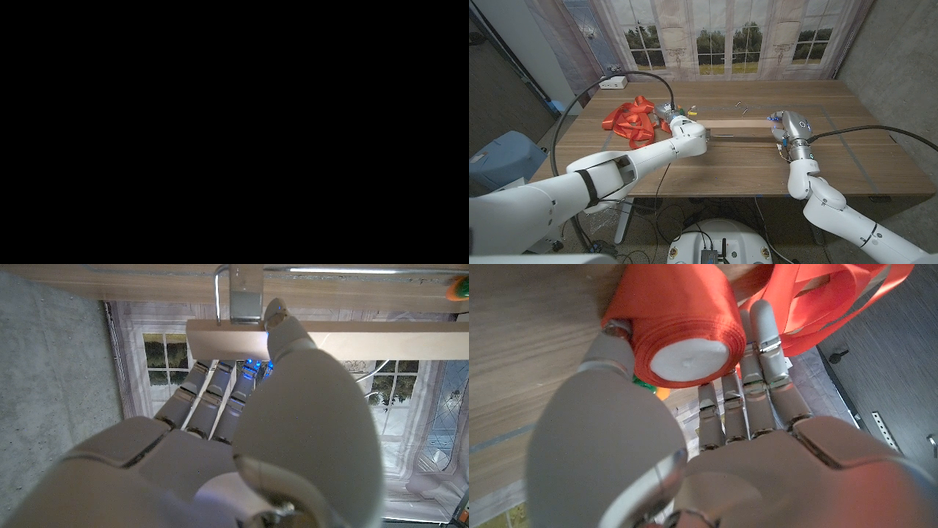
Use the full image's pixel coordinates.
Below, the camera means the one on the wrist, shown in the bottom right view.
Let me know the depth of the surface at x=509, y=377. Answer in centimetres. 9 cm
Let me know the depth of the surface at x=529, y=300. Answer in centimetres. 7 cm
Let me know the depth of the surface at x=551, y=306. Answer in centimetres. 7 cm
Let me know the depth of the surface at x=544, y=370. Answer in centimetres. 10 cm
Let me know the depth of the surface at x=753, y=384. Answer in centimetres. 11 cm
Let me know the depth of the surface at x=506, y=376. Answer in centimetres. 9 cm
